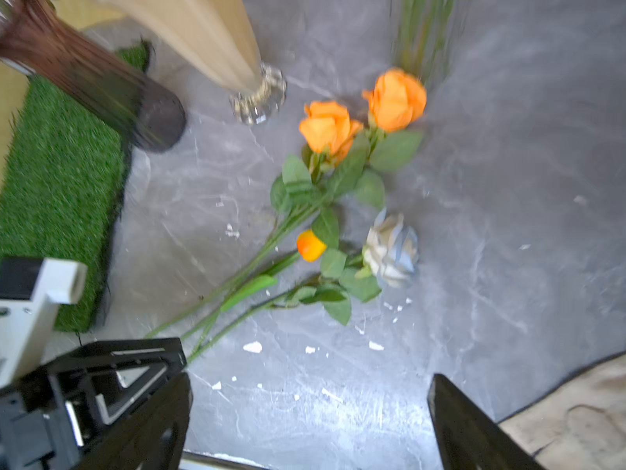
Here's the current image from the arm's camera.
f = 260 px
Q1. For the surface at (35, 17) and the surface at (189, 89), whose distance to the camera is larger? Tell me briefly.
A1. That's the surface at (189, 89).

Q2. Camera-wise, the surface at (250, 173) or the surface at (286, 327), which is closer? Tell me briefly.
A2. The surface at (286, 327) is closer to the camera.

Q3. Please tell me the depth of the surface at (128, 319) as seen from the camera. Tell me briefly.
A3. The depth is 16.2 inches.

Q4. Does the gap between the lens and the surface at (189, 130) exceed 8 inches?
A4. Yes

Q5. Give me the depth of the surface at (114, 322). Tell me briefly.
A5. Maybe 16.5 inches.

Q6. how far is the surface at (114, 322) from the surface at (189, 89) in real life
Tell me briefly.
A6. Best guess: 15.5 inches.

